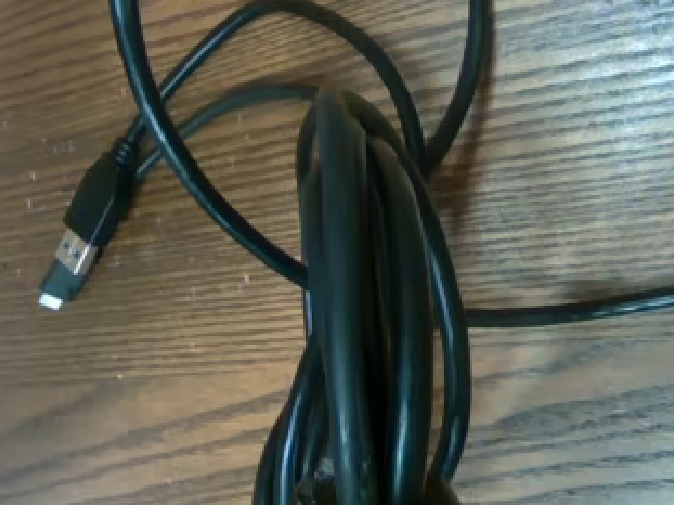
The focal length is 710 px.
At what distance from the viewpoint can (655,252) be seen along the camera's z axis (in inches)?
6.68

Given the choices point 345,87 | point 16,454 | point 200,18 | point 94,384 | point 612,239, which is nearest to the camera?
point 612,239

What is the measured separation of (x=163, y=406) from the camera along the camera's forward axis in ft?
0.83

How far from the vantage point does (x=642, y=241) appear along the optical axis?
0.17 meters

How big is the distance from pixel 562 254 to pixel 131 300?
0.15m

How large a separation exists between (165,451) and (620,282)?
0.551ft

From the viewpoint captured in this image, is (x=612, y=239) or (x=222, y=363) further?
(x=222, y=363)

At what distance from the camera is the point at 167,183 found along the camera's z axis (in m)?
0.24

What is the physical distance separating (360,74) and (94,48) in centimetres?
10.2

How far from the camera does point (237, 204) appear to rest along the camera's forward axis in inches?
8.95

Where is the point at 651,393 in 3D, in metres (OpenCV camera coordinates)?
(0.081, 0.036, 0.174)

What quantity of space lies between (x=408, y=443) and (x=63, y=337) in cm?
22.4

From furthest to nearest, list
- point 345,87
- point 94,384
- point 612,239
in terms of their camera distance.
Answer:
1. point 94,384
2. point 345,87
3. point 612,239

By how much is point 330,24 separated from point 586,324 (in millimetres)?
110

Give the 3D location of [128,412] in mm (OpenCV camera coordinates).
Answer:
(-74, 58, 261)

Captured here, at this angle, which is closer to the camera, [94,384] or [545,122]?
[545,122]

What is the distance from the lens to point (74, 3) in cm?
24.8

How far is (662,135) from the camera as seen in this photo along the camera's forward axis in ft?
0.54

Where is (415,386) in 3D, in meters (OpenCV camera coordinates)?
(0.009, 0.015, 0.078)

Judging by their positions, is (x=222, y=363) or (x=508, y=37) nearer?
(x=508, y=37)

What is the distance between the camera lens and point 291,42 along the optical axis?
0.21 metres

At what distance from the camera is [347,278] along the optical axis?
0.08 meters

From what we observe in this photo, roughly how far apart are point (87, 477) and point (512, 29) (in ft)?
0.73
